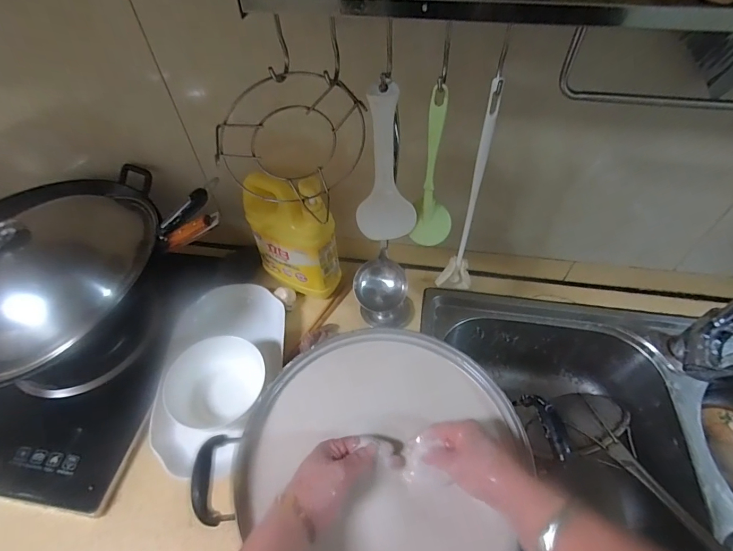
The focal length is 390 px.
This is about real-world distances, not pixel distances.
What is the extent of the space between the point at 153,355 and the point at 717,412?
1025 millimetres

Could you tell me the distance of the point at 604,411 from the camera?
0.632 metres

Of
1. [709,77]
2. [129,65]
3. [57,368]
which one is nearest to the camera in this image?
[709,77]

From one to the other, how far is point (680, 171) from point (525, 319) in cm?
31.6

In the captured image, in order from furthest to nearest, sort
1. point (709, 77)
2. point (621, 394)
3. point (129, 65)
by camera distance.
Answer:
point (621, 394)
point (129, 65)
point (709, 77)

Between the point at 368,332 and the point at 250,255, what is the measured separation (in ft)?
1.096

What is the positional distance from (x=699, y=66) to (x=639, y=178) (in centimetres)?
18.7

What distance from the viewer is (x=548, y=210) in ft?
2.019

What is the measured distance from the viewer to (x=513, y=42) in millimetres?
452

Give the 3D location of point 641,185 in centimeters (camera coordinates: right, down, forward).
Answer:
(40.0, -13.1, 56.9)

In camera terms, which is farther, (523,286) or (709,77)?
(523,286)

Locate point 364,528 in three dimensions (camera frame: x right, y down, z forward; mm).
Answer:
(-3, 271, 420)

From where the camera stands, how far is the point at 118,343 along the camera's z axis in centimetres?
68.7

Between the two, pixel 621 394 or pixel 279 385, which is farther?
pixel 621 394

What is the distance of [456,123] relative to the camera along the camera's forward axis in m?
0.512

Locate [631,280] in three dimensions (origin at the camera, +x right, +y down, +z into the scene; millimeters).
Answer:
(467, 9, 690)

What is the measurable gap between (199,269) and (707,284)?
0.898 metres

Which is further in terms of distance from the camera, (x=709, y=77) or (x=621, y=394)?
(x=621, y=394)

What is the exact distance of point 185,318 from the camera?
2.190 feet

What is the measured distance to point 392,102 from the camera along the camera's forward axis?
329 mm

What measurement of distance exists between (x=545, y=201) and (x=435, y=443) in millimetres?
396

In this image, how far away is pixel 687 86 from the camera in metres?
0.417

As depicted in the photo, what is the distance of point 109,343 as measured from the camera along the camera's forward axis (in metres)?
0.677
